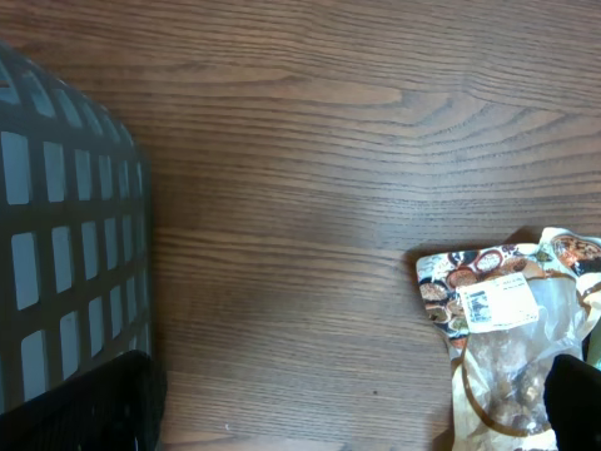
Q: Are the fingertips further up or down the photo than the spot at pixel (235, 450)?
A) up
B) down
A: A) up
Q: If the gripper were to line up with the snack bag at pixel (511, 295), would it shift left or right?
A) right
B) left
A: A) right
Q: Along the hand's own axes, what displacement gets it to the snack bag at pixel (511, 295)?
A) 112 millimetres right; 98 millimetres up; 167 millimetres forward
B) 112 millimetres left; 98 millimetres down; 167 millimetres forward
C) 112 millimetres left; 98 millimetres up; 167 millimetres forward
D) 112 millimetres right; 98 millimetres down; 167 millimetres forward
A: D) 112 millimetres right; 98 millimetres down; 167 millimetres forward
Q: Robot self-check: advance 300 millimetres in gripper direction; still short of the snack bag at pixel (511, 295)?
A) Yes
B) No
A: B) No
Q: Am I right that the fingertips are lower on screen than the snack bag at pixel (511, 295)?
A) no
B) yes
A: B) yes
